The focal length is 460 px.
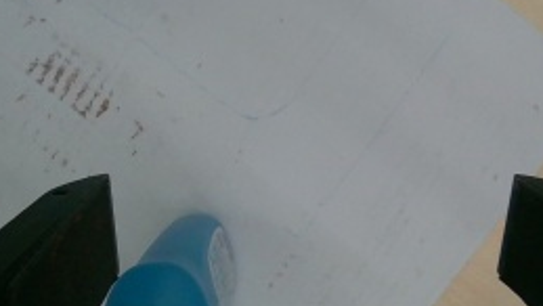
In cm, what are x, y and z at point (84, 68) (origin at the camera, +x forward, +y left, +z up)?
(36.9, 15.1, 6.9)

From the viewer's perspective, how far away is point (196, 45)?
0.371 meters

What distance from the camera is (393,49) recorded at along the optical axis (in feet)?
1.227

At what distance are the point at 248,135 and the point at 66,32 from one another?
17.0 cm

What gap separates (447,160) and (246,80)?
0.177m

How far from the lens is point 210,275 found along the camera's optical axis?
0.823ft

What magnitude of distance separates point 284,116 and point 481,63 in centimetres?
16.7

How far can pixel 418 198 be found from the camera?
374 millimetres

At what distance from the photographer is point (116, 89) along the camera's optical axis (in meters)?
0.370

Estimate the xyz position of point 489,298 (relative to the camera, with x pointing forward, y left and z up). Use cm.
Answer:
(38.9, -18.8, -12.6)

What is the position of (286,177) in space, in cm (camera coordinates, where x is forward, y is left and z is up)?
(37.2, -1.2, -2.0)

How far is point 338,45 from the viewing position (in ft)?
1.224

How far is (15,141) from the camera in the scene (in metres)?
0.368

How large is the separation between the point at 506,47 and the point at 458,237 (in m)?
0.161

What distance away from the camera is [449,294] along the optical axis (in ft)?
1.272

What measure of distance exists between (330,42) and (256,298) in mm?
217

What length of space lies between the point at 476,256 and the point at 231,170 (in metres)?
0.221

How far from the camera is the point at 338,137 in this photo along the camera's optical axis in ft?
1.223
